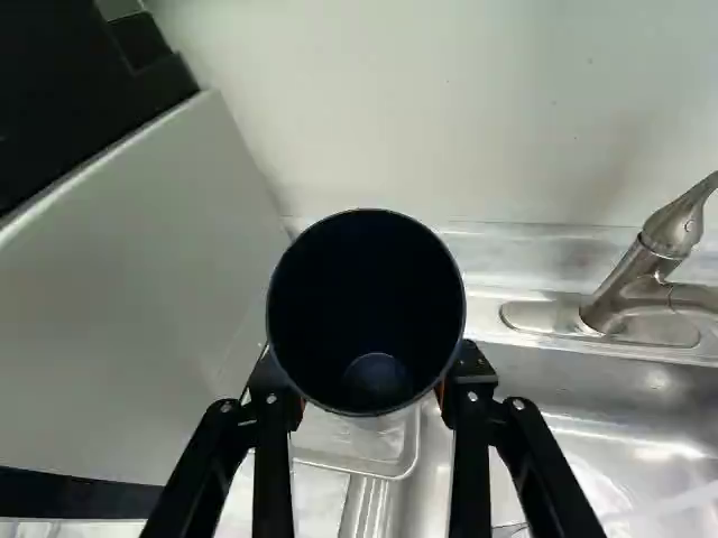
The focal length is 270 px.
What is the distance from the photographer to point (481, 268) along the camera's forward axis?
0.462 meters

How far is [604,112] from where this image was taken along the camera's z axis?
11.35 inches

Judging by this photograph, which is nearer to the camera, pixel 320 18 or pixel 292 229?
pixel 320 18

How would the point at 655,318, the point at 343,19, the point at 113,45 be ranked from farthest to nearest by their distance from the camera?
the point at 655,318, the point at 343,19, the point at 113,45

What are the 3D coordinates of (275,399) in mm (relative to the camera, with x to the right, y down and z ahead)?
(-43, 54, 121)

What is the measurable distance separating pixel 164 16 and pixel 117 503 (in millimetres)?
502

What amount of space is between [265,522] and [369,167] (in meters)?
0.399

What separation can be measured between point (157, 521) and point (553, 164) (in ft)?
1.493

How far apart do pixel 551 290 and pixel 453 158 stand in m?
0.271

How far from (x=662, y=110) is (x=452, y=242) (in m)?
0.270

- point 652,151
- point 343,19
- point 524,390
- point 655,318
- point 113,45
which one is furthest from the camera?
point 524,390

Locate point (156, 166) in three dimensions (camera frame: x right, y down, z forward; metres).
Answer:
(-0.186, -0.099, 0.231)

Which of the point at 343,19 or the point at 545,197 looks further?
the point at 545,197

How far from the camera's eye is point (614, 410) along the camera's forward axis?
1.476 ft

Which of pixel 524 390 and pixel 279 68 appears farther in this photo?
pixel 524 390

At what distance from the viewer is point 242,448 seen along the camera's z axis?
0.116 metres

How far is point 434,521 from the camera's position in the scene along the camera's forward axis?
16.51 inches

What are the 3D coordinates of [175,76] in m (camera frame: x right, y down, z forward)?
(-0.187, -0.195, 0.252)

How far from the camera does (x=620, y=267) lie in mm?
316

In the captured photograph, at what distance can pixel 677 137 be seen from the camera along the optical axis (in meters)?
0.289

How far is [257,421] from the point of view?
0.114 meters

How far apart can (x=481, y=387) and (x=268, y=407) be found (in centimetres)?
9.8

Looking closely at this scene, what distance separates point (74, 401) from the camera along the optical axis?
18.5 cm
